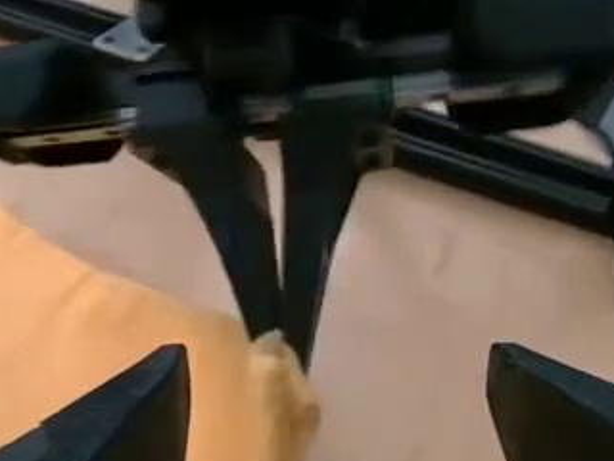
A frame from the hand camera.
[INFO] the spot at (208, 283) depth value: 14.5 in
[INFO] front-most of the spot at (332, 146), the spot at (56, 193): The spot at (332, 146)
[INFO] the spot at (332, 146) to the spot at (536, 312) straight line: 11.0 in
